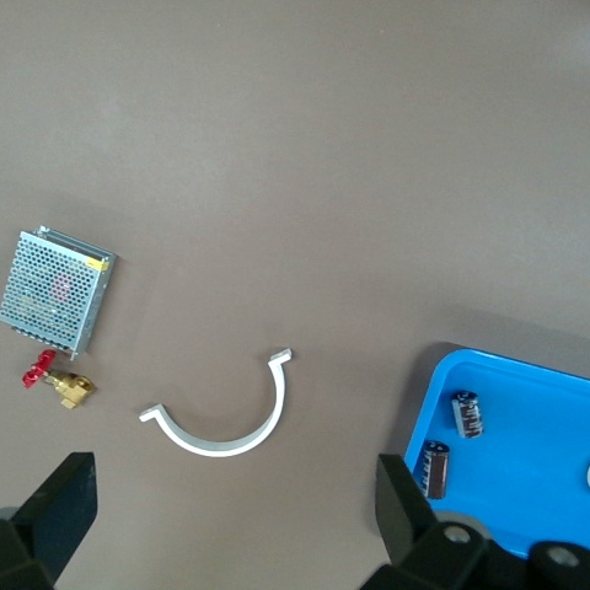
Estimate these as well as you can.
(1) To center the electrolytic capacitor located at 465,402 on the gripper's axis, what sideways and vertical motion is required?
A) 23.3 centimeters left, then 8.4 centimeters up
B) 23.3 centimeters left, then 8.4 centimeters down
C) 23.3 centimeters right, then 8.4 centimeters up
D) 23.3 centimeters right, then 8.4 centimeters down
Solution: D) 23.3 centimeters right, then 8.4 centimeters down
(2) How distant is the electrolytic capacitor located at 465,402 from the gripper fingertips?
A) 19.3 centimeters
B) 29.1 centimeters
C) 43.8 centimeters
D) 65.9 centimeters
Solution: C) 43.8 centimeters
